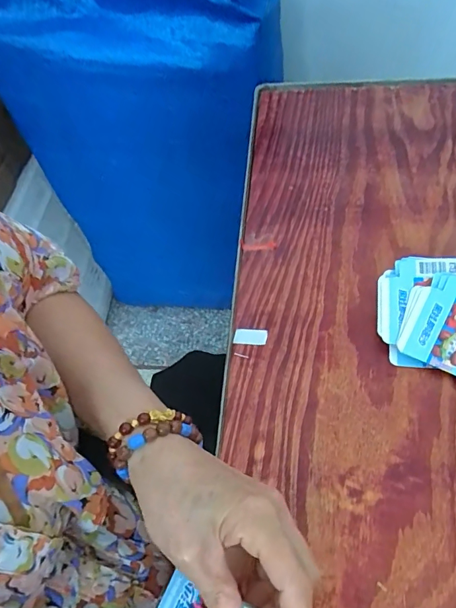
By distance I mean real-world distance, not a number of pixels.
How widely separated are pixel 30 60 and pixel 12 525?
78.0cm

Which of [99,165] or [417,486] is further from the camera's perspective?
[99,165]

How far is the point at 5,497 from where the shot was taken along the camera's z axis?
22.1 cm

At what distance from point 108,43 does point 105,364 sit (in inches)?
25.59

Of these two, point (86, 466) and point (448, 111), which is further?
point (448, 111)

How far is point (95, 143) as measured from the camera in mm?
923

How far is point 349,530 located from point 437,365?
162 millimetres

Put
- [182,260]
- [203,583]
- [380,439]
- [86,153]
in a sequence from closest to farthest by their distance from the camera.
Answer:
[203,583], [380,439], [86,153], [182,260]

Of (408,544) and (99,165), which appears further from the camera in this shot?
(99,165)

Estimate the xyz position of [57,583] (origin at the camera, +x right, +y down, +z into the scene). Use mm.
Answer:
(-118, 197, 275)

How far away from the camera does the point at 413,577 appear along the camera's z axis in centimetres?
24.4

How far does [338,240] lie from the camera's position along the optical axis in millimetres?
464

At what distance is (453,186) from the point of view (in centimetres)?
47.8

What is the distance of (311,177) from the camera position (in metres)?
0.553

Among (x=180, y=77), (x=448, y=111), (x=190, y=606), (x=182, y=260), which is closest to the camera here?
(x=190, y=606)

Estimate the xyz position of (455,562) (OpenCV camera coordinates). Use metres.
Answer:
(0.165, 0.188, 0.245)

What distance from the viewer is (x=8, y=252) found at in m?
0.314

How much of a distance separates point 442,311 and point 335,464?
166mm

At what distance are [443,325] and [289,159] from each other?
1.074 ft

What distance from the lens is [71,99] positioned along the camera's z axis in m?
0.849

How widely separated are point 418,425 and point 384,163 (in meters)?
0.346

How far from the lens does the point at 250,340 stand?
0.400m

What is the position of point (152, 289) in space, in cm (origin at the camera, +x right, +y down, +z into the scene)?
(-20.2, -2.4, 124.6)
